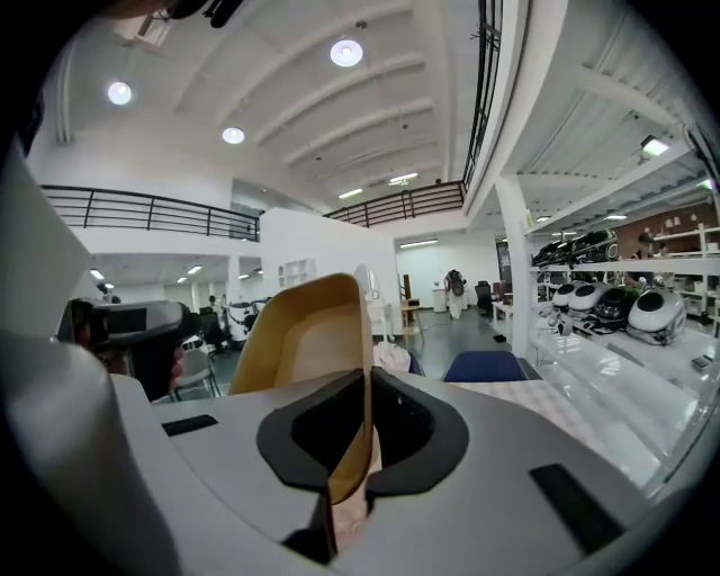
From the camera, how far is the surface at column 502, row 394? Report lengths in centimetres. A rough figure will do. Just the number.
47
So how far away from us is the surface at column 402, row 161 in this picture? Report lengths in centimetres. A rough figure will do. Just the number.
620
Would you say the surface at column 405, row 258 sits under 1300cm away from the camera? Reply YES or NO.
YES
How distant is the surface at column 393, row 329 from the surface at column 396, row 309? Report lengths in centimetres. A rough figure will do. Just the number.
38
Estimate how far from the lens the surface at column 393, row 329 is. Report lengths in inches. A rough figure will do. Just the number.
126
